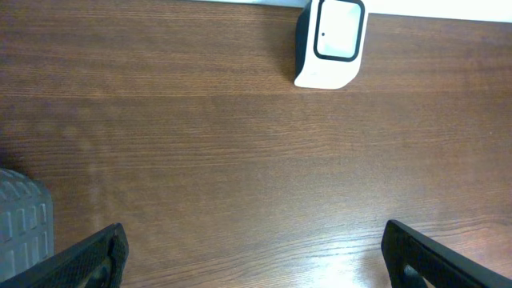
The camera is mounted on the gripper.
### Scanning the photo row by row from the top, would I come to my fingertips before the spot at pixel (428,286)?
Yes.

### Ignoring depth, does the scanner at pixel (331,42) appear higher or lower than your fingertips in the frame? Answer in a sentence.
In the frame, the scanner at pixel (331,42) appears higher than the fingertips.

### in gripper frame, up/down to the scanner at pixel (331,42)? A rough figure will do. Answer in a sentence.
In the wrist camera image, the vertical offset of the scanner at pixel (331,42) from the gripper's pointing line is 4 cm up.

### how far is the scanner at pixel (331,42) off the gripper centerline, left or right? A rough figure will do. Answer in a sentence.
The side-to-side move that centers the gripper on the scanner at pixel (331,42) is 11 cm right.

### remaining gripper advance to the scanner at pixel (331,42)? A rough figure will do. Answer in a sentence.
Only counting the approach direction, the scanner at pixel (331,42) is forward of the fingertip plane by 33 cm.

